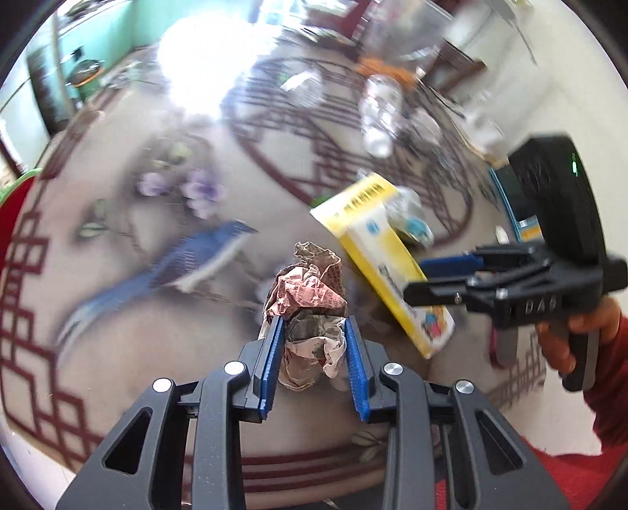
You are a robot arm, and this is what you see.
[request] How far away does the point at (x=198, y=296) sit from the point where this was shot, in cm?
[reply] Close to 16.1 cm.
[request] The point at (x=480, y=317) to the point at (x=394, y=82), how far, in cm?
[reply] Close to 37.2 cm.
[request] Compute the depth of the point at (x=361, y=125) in camera coordinates. Answer in cm.
[reply] The point at (x=361, y=125) sits about 30.2 cm away.
